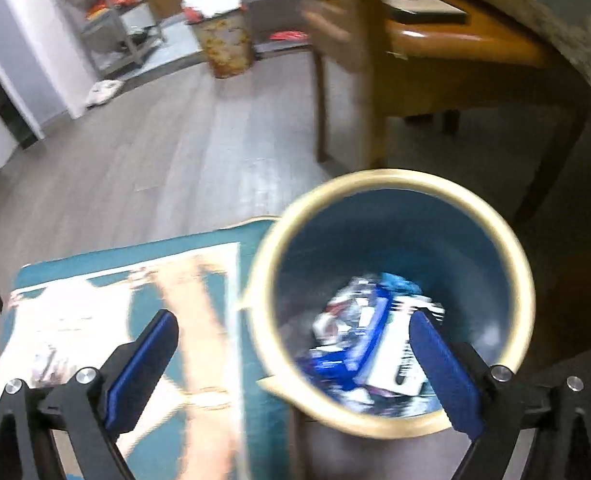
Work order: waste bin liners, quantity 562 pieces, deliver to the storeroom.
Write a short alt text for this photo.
A robot gripper reaches toward a round bin with crumpled wrappers inside, on a grey wood-look floor.
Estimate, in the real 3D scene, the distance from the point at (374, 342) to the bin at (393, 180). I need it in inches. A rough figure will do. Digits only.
8
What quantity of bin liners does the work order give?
The work order gives a quantity of 562 pieces.
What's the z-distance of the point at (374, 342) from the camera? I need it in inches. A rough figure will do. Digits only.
14
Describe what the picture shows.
Two dark gripper fingers with blue pads are held over a room floor, with a cream-rimmed bin holding wrappers on the right, a picture with a teal background on the left, and a wooden chair behind.
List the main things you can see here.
There is a round bin with wrappers in it, a teal picture or printed surface, a wooden chair, a rack, another container in the background, and two blue-padded gripper fingers.
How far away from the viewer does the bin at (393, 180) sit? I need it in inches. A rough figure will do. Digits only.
12
